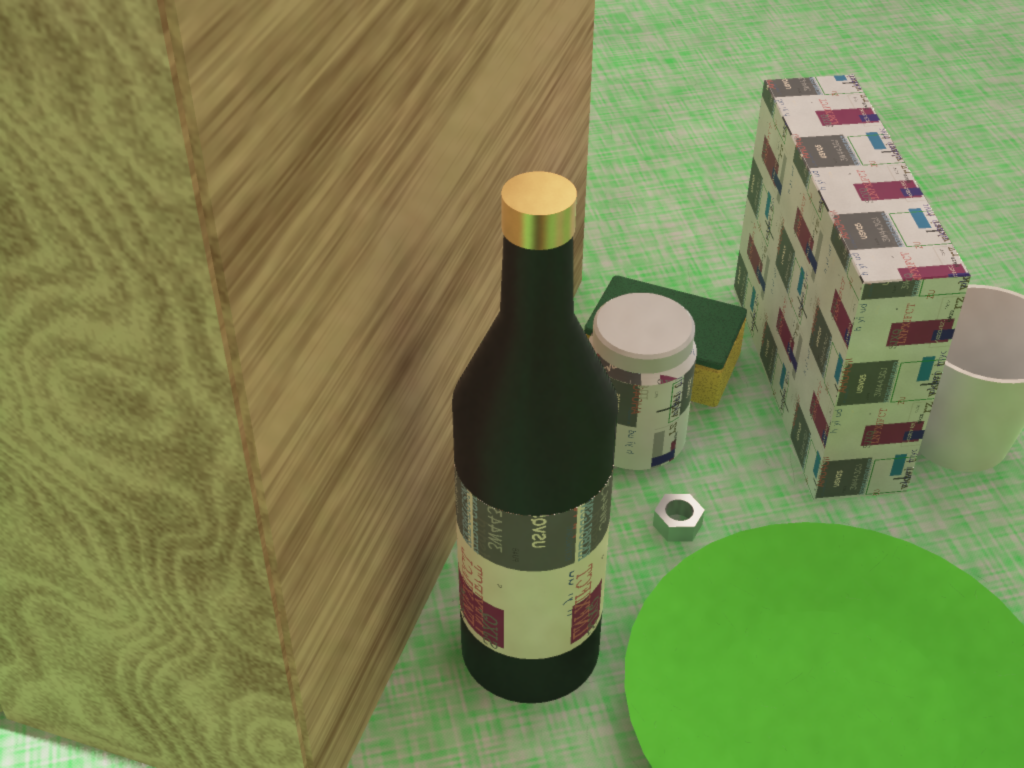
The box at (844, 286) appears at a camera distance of 73.6 centimeters.
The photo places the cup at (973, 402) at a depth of 79.1 centimeters.
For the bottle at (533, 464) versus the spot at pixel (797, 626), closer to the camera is the bottle at (533, 464).
